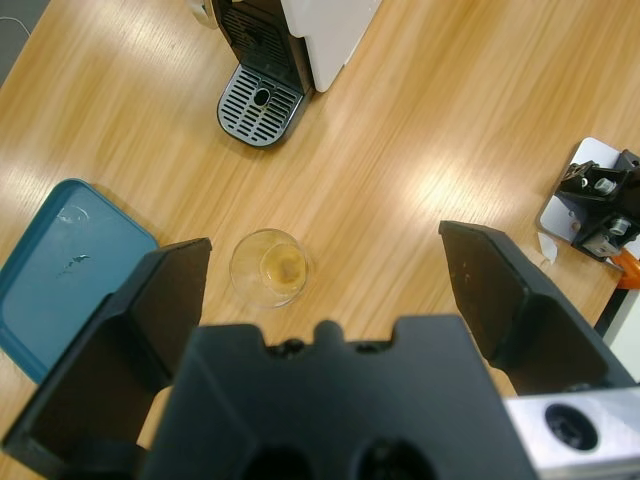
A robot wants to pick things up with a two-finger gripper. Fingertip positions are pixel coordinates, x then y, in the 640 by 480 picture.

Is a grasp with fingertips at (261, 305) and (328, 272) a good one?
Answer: No

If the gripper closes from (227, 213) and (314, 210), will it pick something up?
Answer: No

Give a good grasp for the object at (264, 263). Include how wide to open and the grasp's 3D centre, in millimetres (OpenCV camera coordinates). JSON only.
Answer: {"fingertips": [[227, 271], [307, 236]], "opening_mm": 86, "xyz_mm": [-58, -5, 289]}

